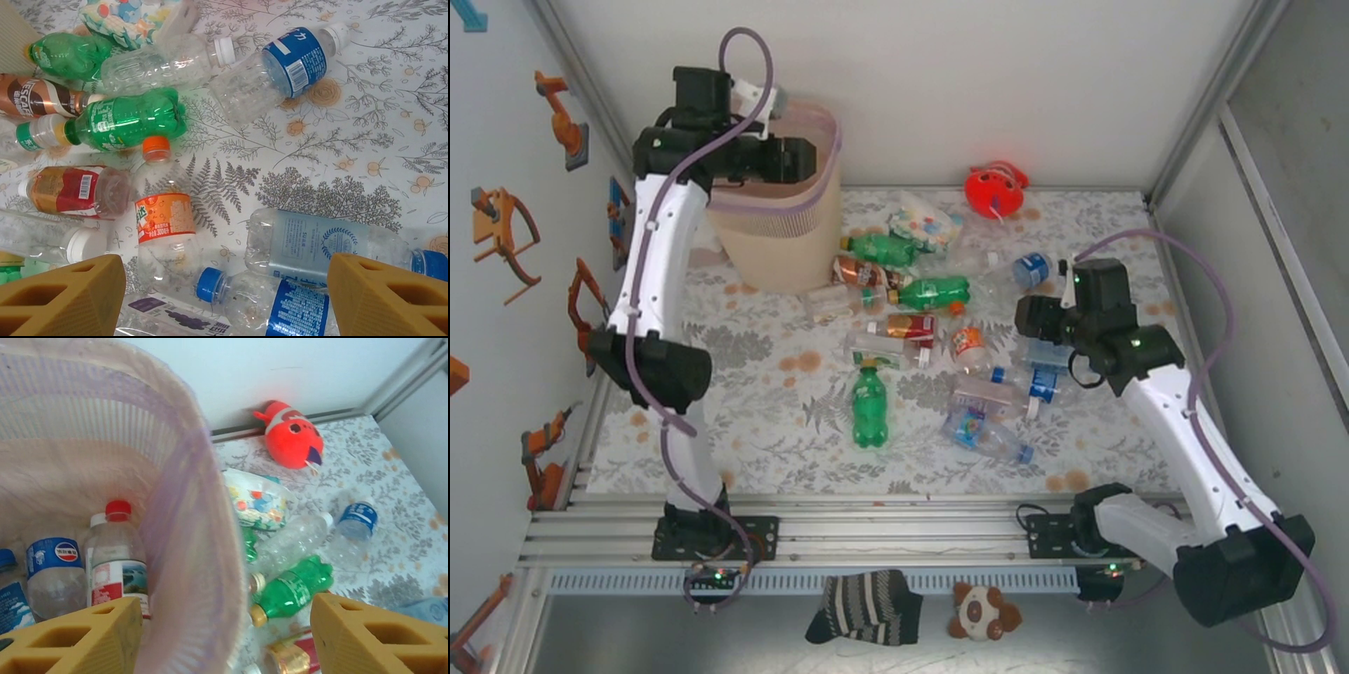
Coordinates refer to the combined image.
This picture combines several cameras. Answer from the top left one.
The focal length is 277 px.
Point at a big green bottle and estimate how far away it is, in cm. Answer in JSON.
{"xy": [118, 118], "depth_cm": 30.4}
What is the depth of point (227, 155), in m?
0.328
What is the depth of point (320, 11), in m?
0.361
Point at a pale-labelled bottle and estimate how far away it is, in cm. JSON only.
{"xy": [318, 244], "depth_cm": 22.9}
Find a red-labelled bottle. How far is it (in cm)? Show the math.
Position in the image: (73, 189)
Edge pixels: (25, 192), (129, 192)
Span in pixels = 129 - 25 = 104 px
Real span ~ 11.7 cm
Distance from the camera = focal length * real span / span in pixels = 277 * 11.7 / 104 = 31.2 cm
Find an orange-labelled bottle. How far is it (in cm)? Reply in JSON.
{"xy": [162, 210], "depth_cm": 26.2}
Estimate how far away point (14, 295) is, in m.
0.066
